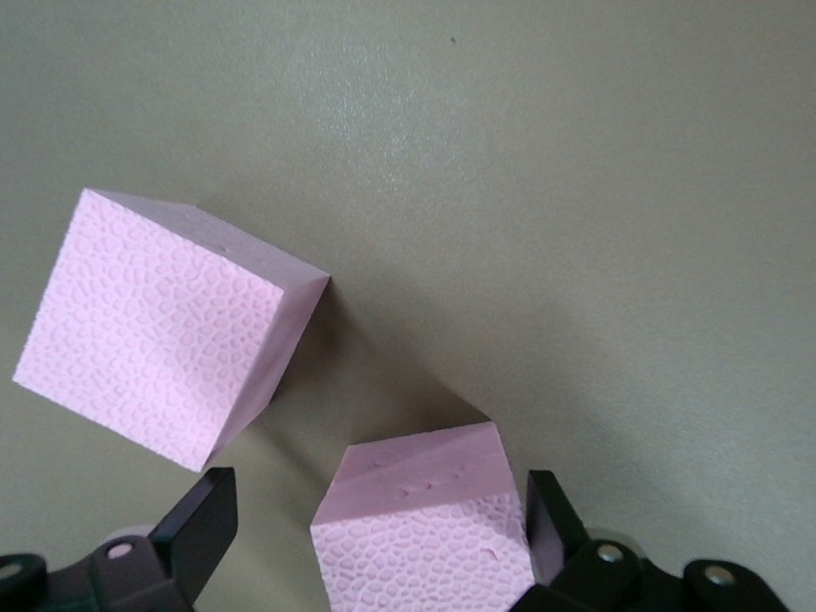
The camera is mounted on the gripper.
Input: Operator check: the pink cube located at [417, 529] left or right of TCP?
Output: Looks like right.
